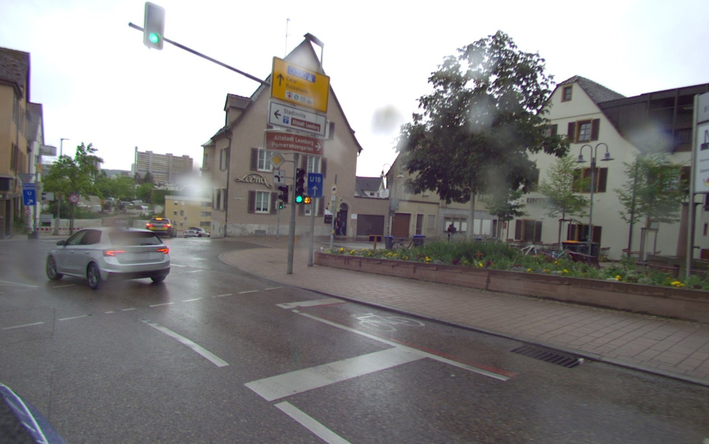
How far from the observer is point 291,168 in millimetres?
32249

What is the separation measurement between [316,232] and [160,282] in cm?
2417

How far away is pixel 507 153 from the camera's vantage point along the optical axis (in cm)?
1155

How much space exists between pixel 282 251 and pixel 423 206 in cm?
2166

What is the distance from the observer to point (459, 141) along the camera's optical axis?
13.1m

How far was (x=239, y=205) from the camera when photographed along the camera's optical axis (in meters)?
30.2

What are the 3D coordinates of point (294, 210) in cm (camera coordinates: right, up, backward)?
(-493, 91, -3251)

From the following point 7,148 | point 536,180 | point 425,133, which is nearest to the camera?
point 536,180

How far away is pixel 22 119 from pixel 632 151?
40732 millimetres

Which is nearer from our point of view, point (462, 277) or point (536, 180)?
point (462, 277)

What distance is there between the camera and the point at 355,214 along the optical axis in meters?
35.5

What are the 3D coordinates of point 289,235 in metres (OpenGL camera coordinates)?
(-5.29, -1.04, -32.33)

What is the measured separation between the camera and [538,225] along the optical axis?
86.2 feet

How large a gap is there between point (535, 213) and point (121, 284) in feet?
81.5

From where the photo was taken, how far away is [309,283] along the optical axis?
10.8 meters

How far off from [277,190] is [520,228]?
1822cm

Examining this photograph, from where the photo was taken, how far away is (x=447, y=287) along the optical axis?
976cm

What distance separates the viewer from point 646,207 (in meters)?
18.6

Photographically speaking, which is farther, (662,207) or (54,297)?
(662,207)

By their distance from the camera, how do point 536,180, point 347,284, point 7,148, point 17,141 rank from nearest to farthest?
point 347,284 → point 536,180 → point 7,148 → point 17,141

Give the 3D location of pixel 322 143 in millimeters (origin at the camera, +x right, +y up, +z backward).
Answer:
(-1069, 2491, -13055)

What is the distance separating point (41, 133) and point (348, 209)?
41.2 metres

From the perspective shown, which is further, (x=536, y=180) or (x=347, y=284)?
(x=536, y=180)
